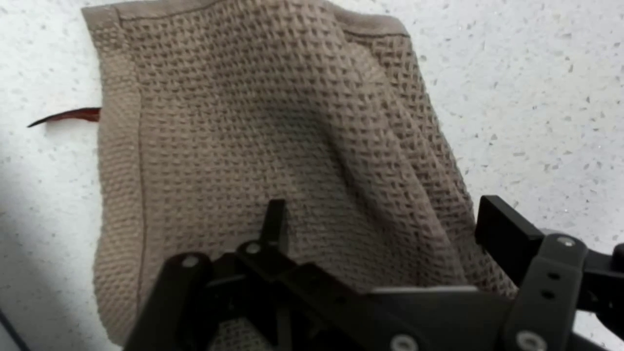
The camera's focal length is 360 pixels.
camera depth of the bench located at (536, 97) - 6.1 inches.
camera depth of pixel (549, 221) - 6.9 inches.
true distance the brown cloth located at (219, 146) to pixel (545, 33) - 5.7 inches.
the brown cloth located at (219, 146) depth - 6.3 inches.
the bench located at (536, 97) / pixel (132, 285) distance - 7.6 inches.
